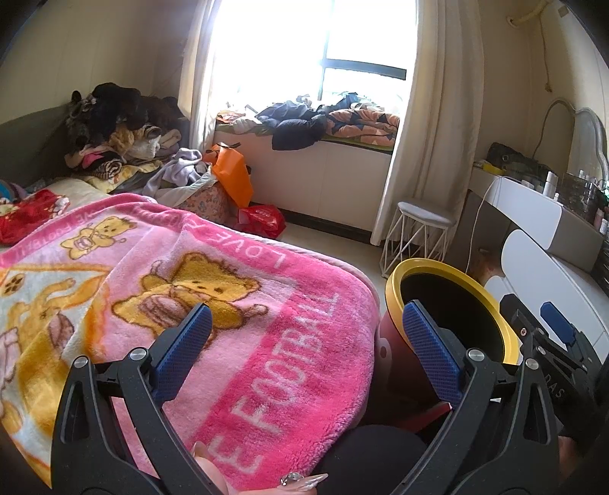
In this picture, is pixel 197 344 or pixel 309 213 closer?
pixel 197 344

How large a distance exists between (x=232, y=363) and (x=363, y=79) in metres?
2.344

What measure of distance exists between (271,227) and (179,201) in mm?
623

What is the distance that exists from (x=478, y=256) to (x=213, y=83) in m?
2.230

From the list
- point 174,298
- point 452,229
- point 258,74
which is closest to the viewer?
point 174,298

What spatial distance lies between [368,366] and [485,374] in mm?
245

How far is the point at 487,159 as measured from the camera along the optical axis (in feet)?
3.481

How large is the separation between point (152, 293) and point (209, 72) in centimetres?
183.6

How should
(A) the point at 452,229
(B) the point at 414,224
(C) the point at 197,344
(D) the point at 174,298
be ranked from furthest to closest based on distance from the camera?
(A) the point at 452,229, (B) the point at 414,224, (D) the point at 174,298, (C) the point at 197,344

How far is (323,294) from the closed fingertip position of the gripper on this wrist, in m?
0.239

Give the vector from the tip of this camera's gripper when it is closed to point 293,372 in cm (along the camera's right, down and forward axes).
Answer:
(-1.2, 11.0, 10.2)

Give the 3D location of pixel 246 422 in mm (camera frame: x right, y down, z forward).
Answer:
(-55, 169, 168)

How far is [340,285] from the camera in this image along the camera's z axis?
387 millimetres

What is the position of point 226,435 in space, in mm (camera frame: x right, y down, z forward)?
(-72, 176, 150)

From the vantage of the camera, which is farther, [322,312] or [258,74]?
[258,74]

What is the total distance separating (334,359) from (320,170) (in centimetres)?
144.5

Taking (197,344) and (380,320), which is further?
(380,320)

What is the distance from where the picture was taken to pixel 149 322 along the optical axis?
24.6 centimetres

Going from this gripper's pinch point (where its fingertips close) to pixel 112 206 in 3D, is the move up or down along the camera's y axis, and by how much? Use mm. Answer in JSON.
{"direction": "up", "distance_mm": 145}

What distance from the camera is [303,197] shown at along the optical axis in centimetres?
168.9

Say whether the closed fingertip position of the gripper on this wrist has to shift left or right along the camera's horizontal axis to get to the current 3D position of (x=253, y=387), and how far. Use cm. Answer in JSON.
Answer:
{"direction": "left", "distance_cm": 5.3}

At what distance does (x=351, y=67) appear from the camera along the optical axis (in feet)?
5.678

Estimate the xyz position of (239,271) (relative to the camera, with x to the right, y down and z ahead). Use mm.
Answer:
(-112, 50, 390)

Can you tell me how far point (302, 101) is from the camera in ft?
5.358

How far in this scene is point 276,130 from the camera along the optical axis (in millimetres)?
1502

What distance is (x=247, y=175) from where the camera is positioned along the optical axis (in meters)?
1.584

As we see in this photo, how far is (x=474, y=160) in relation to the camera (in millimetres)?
1100
